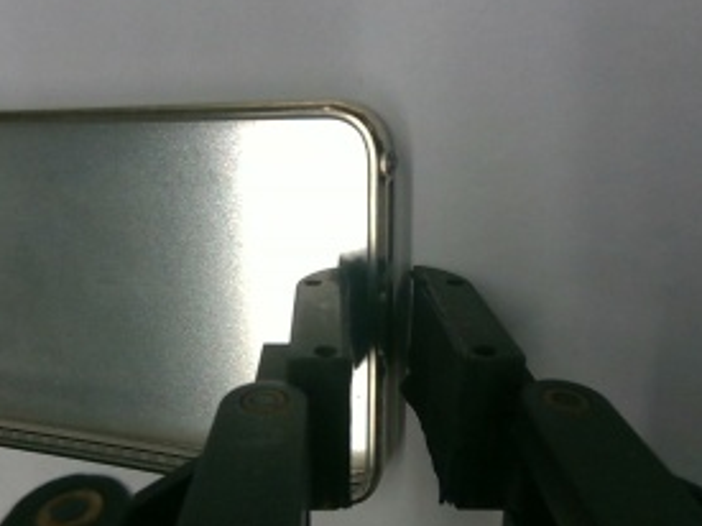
How far is the point at (445, 524) from me, looking through this camera? Reply in plain English. The camera is 12.4 cm from the point at (445, 524).
How far is the point at (11, 251) from me, looking through this camera? Reply in plain English. The camera is 12.1 cm from the point at (11, 251).
How far is the phone case at (113, 251) from me, looking through this camera? Reply in plain English. The camera is 11.1 cm from the phone case at (113, 251).
How far is the point at (322, 368) from me, looking through this camera? Reply in plain English. The camera is 7.1 cm from the point at (322, 368).
How far is the point at (238, 29) from me, looking through this camera? Reply in plain English. The camera is 10.9 cm from the point at (238, 29).
How far is the point at (700, 16) from me, looking through this camera? Reply in plain English. The camera is 9.0 cm from the point at (700, 16).
